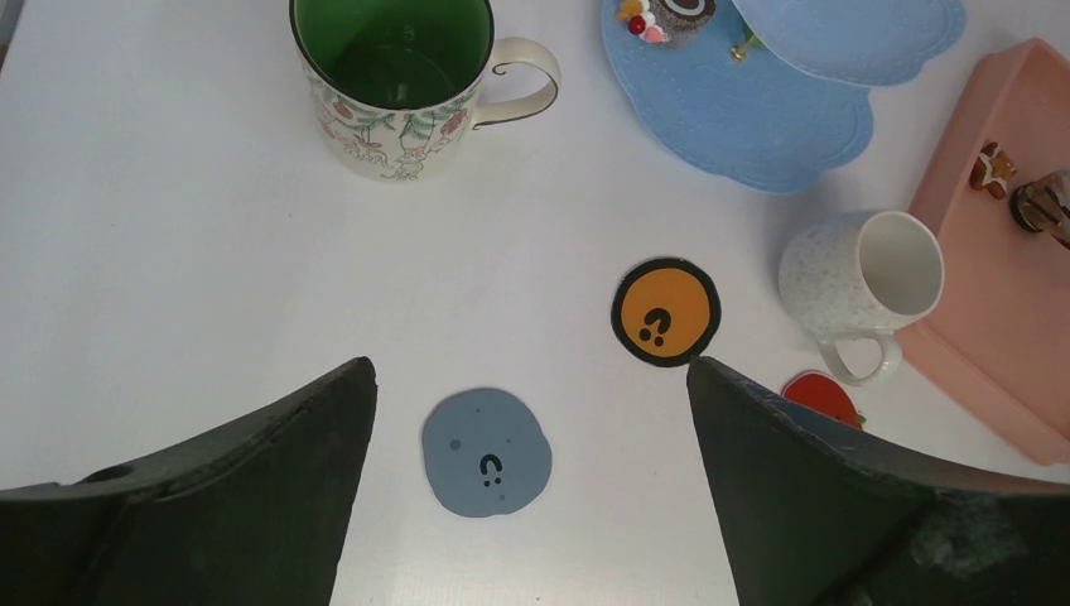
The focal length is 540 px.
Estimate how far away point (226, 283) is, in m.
0.336
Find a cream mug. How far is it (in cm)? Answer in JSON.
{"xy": [834, 261], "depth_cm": 37.3}
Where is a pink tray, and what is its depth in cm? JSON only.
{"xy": [986, 346], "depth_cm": 47.0}
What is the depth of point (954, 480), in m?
0.065
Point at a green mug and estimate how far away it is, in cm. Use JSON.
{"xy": [399, 56], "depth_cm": 36.8}
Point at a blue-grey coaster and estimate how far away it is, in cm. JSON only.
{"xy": [488, 460], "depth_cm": 36.2}
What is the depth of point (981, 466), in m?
0.469
